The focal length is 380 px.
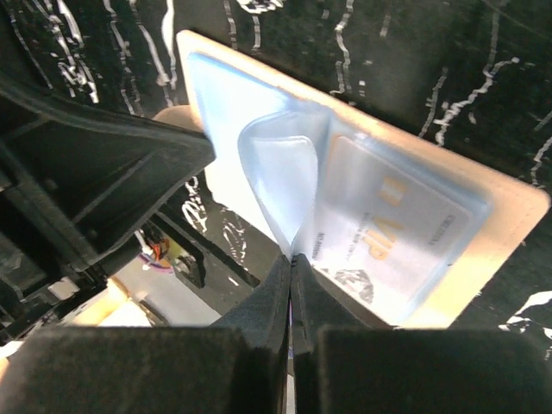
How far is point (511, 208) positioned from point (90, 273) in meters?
0.350

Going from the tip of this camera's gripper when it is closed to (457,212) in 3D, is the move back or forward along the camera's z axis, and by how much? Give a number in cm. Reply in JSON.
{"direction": "back", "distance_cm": 2.4}

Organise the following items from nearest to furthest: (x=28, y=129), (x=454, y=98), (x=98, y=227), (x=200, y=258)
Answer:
(x=454, y=98) → (x=28, y=129) → (x=98, y=227) → (x=200, y=258)

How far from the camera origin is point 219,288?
380 mm

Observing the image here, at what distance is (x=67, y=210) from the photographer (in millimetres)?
153

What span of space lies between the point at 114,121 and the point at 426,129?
123 millimetres

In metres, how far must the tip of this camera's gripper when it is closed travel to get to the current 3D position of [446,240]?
0.059

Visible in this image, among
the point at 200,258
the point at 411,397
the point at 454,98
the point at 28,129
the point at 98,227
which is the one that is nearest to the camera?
the point at 411,397

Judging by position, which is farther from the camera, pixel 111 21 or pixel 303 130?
pixel 111 21

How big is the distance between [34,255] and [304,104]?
0.115m

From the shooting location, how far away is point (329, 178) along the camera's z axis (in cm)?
15.7

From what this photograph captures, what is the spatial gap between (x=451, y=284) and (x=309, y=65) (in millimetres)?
102

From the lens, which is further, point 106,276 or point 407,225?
point 106,276

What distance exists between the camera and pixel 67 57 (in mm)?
278

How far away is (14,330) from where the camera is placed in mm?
313

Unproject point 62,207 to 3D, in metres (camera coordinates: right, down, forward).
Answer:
(-0.083, 0.000, 0.150)

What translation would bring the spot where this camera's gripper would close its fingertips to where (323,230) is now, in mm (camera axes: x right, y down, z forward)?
(17, -9, 31)

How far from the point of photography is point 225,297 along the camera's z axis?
387 mm

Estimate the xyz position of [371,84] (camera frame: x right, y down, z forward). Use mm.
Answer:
(32, -41, 122)

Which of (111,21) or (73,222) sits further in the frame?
(111,21)

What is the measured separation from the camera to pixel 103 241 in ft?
0.560

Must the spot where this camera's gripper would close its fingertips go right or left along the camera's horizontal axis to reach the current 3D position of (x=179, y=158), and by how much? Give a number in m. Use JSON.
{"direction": "left", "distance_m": 0.053}

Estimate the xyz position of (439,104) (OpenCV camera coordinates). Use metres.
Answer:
(0.050, -0.031, 0.111)

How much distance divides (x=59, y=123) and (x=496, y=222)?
0.159 metres

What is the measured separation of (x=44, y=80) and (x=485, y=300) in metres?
0.385

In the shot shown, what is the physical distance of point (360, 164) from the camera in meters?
0.141

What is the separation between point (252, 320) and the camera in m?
0.080
